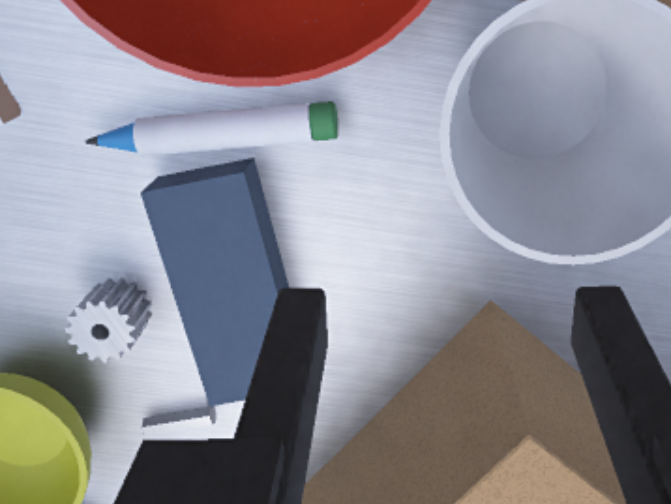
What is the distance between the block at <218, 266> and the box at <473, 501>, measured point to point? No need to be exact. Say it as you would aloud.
thirteen centimetres
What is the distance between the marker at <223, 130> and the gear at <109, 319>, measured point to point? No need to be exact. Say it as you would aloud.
nine centimetres
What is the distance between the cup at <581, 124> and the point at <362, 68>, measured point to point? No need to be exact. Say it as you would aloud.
nine centimetres
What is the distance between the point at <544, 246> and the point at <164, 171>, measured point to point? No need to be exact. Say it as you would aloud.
sixteen centimetres
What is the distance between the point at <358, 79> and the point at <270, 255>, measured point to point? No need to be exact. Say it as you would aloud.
eight centimetres
